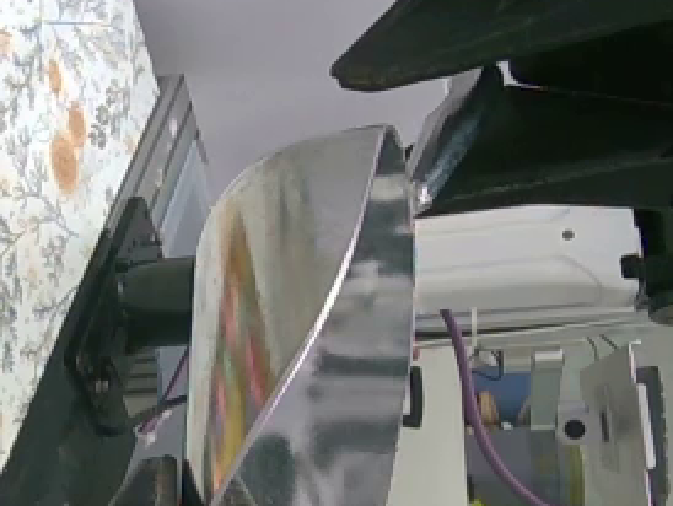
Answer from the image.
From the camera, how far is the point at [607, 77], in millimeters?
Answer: about 256 mm
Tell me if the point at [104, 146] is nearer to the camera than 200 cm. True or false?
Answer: true
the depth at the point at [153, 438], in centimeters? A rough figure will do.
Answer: about 72 cm
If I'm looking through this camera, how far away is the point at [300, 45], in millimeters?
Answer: about 865 mm
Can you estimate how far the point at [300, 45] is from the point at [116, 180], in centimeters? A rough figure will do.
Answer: about 24 cm
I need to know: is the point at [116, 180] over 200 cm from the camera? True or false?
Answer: false
